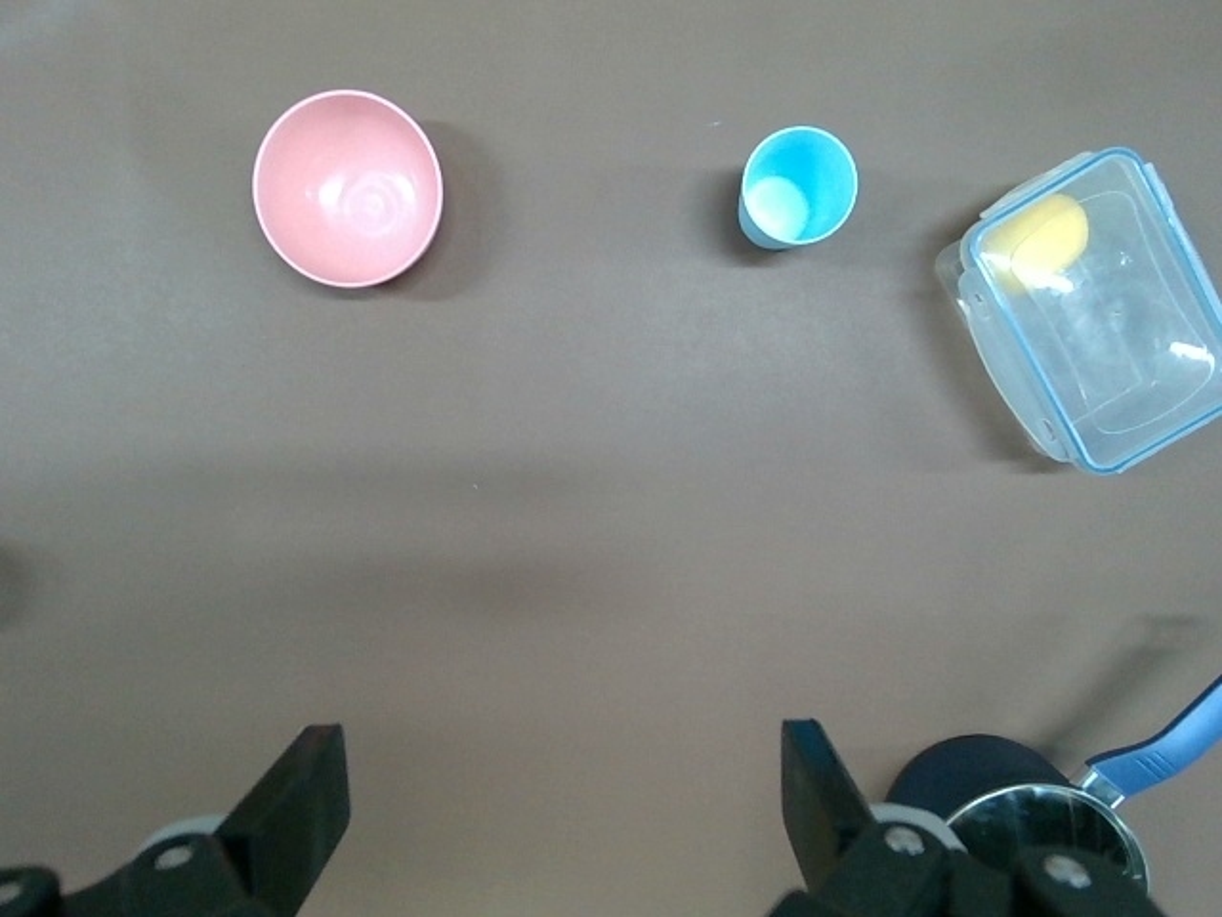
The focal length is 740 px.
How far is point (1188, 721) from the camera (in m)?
0.52
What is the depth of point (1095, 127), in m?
0.56
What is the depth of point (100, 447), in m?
0.59
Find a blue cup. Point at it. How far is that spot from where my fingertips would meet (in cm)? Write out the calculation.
Where the fingertips would meet: pixel (567, 730), depth ≈ 16.4 cm
Blue cup: pixel (799, 176), depth ≈ 55.2 cm
Ahead = object depth − fingertip depth = 55.2 − 16.4 = 38.8 cm
Right of the fingertips ≈ 14.8 cm
Down from the fingertips ≈ -27.3 cm
Distance = √(ahead² + right² + down²) = √(38.8² + 14.8² + (-27.3)²) = 49.7 cm
